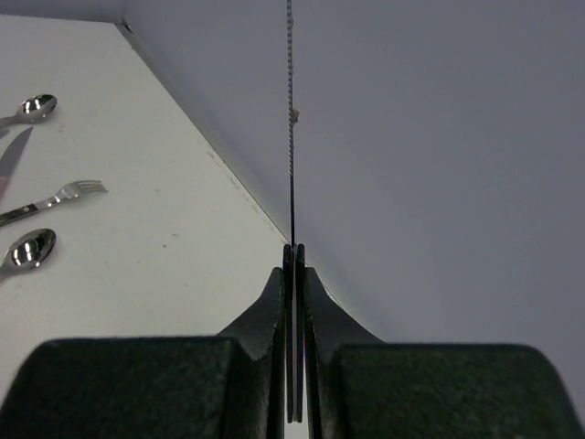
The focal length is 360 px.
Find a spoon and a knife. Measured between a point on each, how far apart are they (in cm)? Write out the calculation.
Spoon: at (35, 109), depth ≈ 55.3 cm
Knife: at (13, 153), depth ≈ 51.4 cm
Difference across the image ≈ 7.6 cm
Depth difference = 55.3 − 51.4 = 3.9 cm
Distance = √(difference across the image² + depth difference²) = √(7.6² + 3.9²) = 8.5 cm
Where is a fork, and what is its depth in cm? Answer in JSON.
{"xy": [78, 189], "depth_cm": 51.1}
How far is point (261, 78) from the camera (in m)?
0.641
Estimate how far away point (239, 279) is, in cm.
57.5
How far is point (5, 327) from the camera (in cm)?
39.2
